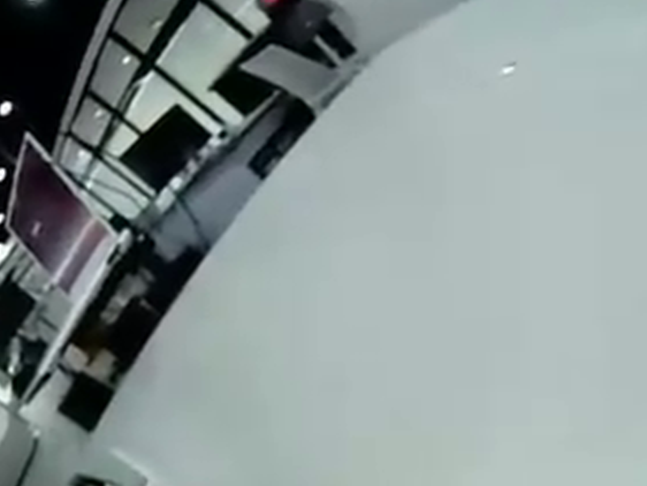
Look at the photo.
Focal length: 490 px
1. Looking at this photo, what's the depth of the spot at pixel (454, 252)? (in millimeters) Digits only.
242
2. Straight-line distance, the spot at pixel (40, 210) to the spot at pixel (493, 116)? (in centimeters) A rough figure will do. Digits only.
74
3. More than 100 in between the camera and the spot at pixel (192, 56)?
Yes.
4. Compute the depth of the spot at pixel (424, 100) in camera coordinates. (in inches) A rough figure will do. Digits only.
20
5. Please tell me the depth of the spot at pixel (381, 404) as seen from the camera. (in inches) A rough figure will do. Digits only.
8
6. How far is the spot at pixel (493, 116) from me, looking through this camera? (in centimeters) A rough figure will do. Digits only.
34
